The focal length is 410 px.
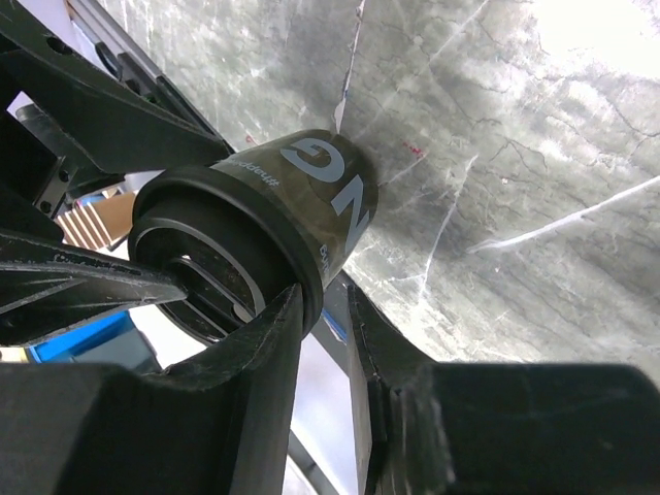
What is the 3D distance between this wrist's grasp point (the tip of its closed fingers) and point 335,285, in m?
0.17

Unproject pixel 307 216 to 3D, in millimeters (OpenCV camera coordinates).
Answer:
(-11, -11, 156)

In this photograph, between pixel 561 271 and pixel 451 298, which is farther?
pixel 451 298

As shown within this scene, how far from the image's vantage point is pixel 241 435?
6.9cm

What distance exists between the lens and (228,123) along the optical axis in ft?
1.11

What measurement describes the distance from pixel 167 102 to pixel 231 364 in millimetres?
403

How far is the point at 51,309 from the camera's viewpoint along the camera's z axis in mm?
166

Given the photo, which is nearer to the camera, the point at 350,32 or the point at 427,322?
the point at 350,32

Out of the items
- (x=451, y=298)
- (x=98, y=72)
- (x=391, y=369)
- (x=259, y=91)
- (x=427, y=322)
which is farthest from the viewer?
(x=259, y=91)

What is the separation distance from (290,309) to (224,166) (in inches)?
2.56

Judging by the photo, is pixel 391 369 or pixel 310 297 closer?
pixel 391 369

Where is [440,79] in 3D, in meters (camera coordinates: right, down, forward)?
(0.041, -0.066, 0.160)

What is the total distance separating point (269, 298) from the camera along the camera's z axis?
0.459 ft

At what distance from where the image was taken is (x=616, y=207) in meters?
0.13

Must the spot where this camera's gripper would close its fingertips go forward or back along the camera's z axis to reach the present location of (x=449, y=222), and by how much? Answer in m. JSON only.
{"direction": "forward", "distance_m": 0.044}

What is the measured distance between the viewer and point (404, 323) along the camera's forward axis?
26.9cm

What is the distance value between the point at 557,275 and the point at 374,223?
0.352 ft

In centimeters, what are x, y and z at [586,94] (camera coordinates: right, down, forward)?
(7.6, -4.6, 12.3)

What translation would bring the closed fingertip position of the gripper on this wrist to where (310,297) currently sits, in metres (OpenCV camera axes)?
(-0.005, 0.001, 0.002)

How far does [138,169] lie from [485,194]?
0.17 meters

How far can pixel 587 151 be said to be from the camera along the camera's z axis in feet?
0.43

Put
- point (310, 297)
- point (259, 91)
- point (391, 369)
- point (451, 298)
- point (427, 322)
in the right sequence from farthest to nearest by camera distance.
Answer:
point (259, 91), point (427, 322), point (451, 298), point (310, 297), point (391, 369)

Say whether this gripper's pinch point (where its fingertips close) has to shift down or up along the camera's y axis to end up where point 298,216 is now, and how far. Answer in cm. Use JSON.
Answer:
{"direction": "up", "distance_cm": 2.9}

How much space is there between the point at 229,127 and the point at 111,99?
0.551ft

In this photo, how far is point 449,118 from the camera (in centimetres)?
16.5

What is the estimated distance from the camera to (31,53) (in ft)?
0.53

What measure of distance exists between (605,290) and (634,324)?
0.60 inches
